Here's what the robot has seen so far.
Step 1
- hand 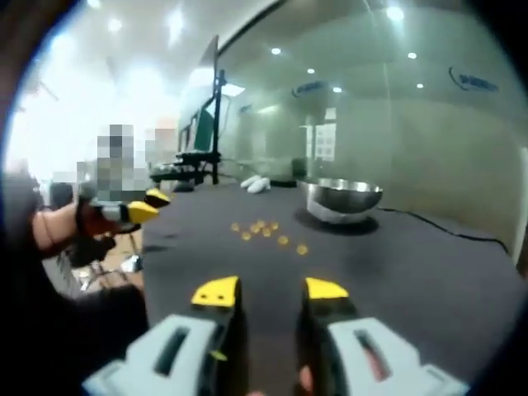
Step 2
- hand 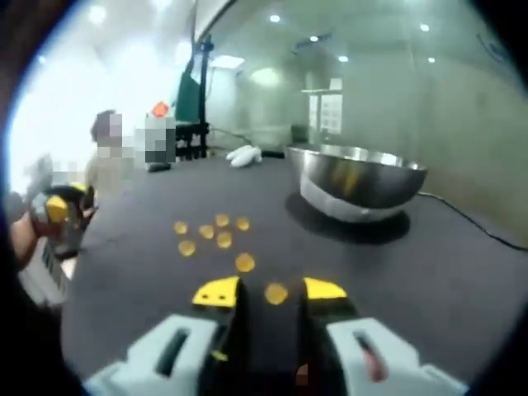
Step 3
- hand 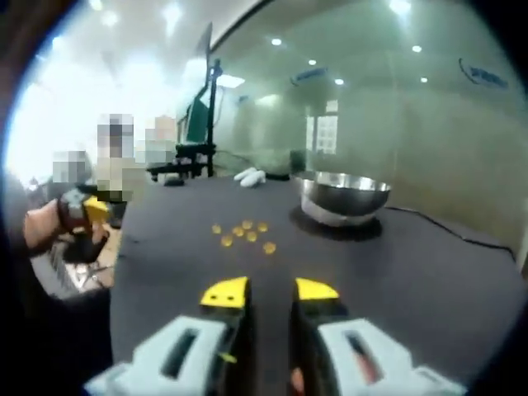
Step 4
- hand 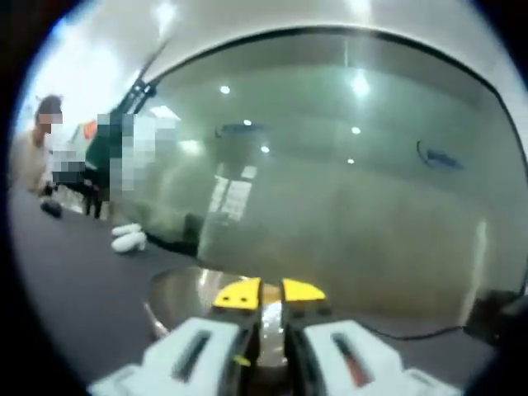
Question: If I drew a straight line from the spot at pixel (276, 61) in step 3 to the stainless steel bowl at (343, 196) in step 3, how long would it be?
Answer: My estimate is 39.8 inches.

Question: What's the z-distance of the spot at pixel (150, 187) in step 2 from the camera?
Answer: Approximately 13.6 inches.

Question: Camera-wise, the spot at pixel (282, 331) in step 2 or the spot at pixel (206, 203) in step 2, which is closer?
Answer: The spot at pixel (282, 331) in step 2 is nearer.

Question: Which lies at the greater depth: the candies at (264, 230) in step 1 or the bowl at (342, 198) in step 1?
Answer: The candies sits farther back.

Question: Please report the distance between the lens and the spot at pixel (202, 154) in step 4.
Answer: Depth: 28.1 inches.

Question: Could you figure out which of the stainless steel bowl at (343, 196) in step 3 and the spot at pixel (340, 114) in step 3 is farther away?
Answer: The spot at pixel (340, 114) in step 3 is the more distant one.

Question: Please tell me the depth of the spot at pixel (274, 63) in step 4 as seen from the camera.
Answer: The depth is 28.8 inches.

